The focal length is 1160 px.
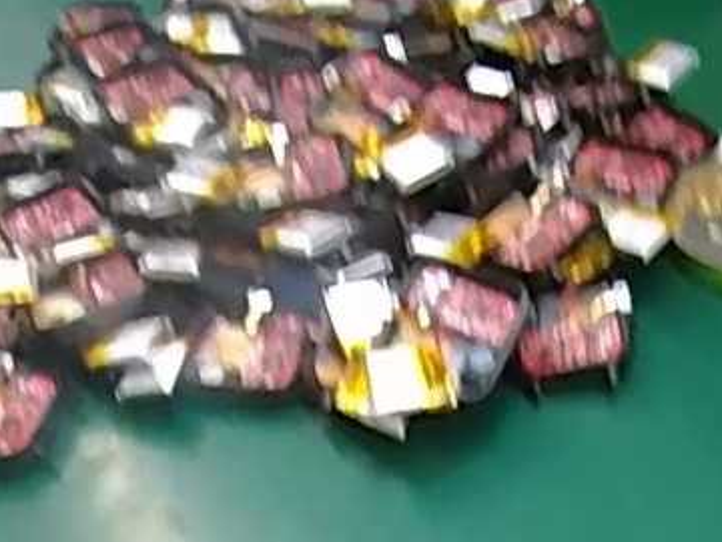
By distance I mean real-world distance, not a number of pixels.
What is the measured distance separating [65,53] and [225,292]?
0.163 m

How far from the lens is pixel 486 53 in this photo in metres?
0.433

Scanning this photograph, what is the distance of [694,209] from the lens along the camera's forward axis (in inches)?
15.72

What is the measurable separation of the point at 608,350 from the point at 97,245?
17.2 cm

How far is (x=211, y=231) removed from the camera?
14.91 inches

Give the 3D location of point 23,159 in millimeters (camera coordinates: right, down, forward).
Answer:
(-125, -41, 443)

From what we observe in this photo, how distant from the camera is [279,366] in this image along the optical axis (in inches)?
13.86

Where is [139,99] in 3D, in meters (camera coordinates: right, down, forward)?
(-0.077, -0.060, 0.416)

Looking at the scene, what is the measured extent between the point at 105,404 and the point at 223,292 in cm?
5.1

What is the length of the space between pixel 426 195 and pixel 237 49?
13.3 centimetres

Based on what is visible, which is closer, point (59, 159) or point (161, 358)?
point (161, 358)

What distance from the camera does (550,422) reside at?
0.328 metres

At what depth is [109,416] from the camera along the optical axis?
35.4cm

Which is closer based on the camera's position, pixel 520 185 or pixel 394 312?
pixel 394 312

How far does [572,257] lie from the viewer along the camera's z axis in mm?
353

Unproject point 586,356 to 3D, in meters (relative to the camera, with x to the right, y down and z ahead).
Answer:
(0.066, 0.025, 0.337)

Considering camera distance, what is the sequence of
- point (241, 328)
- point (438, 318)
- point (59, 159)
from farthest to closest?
point (59, 159), point (241, 328), point (438, 318)

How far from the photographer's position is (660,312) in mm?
347

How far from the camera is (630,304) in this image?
347mm

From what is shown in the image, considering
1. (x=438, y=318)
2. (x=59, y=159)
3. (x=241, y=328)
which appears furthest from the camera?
(x=59, y=159)

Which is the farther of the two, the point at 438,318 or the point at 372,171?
the point at 372,171

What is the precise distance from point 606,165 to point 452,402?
0.122m

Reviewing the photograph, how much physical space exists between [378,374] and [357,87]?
13.3 centimetres
